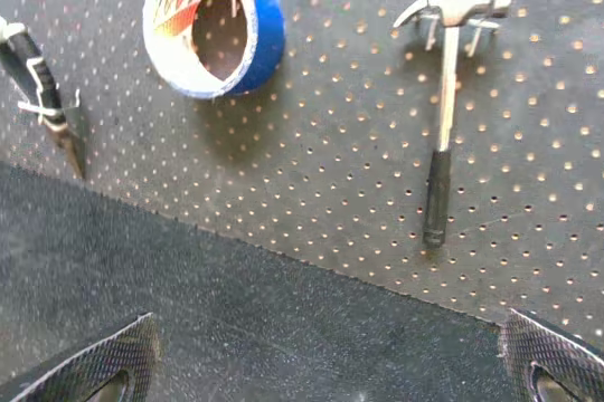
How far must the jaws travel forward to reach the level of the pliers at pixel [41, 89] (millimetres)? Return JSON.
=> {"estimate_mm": 266}
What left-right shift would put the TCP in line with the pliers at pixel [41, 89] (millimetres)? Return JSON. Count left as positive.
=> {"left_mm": 270}
